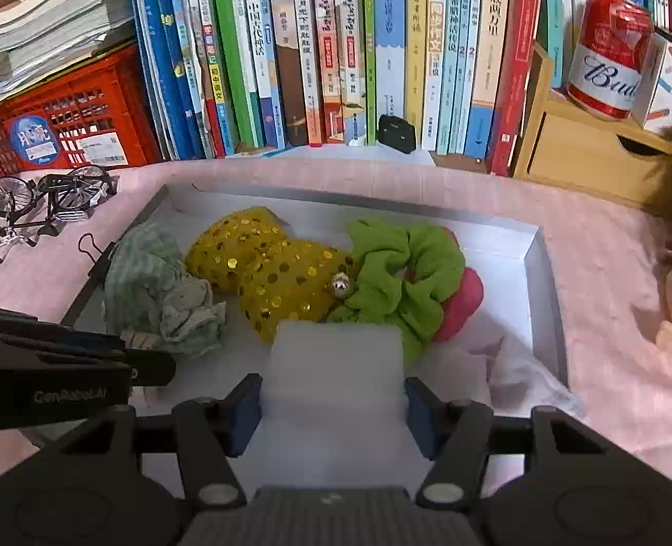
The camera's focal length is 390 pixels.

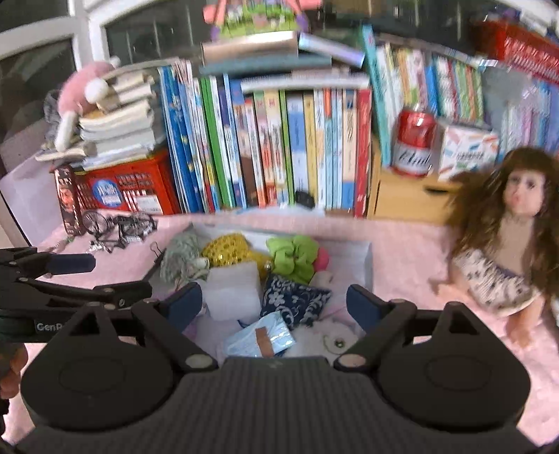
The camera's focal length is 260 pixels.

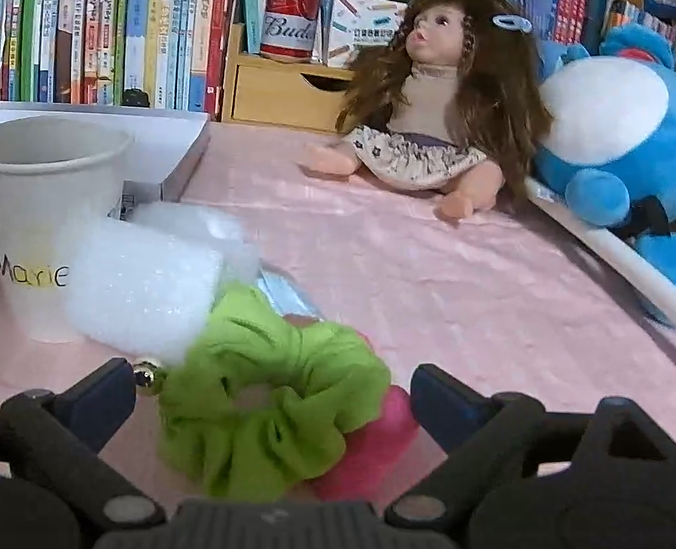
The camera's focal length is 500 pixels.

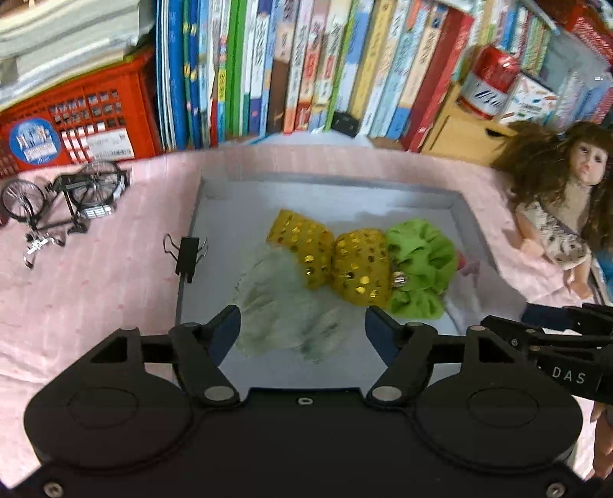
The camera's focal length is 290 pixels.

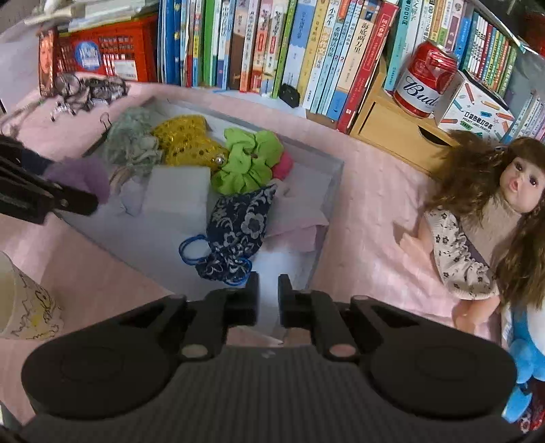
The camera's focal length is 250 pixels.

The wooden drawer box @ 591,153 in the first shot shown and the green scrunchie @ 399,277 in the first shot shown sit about 249 mm from each other.
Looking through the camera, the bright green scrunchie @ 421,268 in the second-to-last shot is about 225 mm away.
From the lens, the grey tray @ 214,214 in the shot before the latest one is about 266 mm away.
